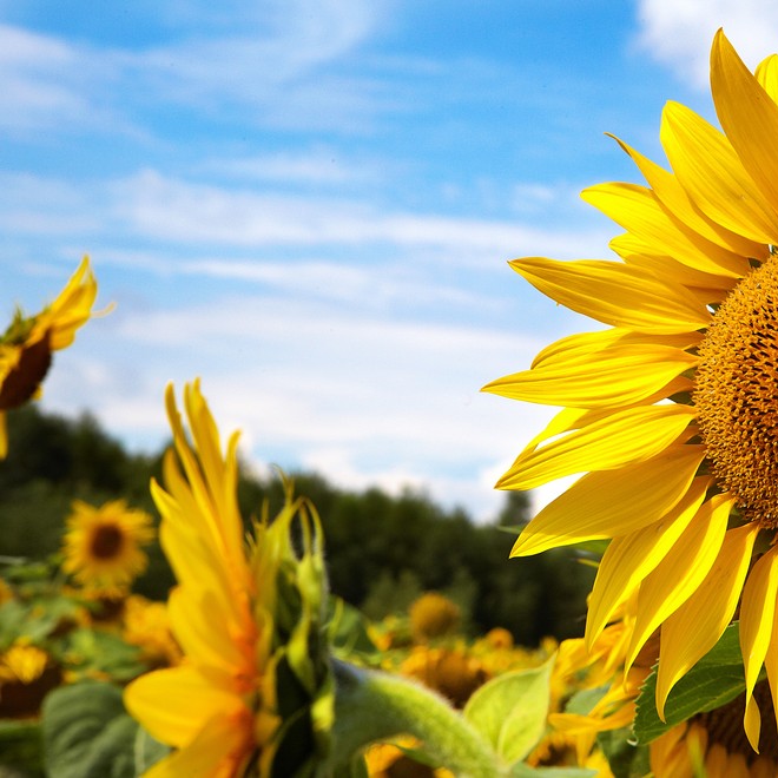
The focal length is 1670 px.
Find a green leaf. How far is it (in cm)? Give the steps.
Location: (693, 689)
Edge pixels: (633, 731), (740, 654)
Size in the image = √((740 - 633)² + (731 - 654)²) = 132 px
Physical size ≈ 5.5 cm
Depth = focal length × physical size / size in the image = 1670 × 5.5 / 132 = 69.6 cm
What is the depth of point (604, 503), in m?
0.70
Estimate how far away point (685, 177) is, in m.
0.71
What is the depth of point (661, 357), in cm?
72.4
